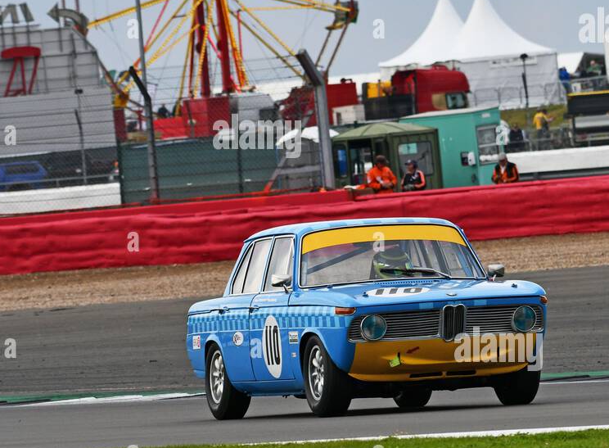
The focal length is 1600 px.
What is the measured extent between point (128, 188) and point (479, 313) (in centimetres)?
1961

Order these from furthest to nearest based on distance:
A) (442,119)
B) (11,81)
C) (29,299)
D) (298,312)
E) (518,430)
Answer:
1. (11,81)
2. (442,119)
3. (29,299)
4. (298,312)
5. (518,430)

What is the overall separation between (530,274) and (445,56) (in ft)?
159

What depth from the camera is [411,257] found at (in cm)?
946

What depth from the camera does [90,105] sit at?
52.1 m

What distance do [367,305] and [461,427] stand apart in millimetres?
946

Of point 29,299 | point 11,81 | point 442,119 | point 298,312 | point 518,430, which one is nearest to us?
point 518,430

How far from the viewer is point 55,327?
16.9m

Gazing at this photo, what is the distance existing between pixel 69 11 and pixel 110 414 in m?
50.8

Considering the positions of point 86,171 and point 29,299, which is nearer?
point 29,299

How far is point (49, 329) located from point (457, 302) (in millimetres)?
8860

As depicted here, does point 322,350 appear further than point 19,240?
No

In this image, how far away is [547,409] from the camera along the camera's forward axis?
880 cm

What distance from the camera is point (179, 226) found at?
855 inches

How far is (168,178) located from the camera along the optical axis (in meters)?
27.4

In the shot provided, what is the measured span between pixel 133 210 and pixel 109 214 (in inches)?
26.0

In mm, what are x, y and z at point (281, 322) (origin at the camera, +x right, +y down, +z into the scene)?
(-135, 567, 9280)

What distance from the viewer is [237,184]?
27.2 metres

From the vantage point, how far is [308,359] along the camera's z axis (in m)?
9.10

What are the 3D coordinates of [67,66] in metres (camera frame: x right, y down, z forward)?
(-8.77, -5.81, 58.93)

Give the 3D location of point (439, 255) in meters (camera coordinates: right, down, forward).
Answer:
(0.80, 0.18, 9.53)

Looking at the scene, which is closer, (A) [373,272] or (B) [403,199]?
(A) [373,272]

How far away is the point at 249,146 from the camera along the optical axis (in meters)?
28.4
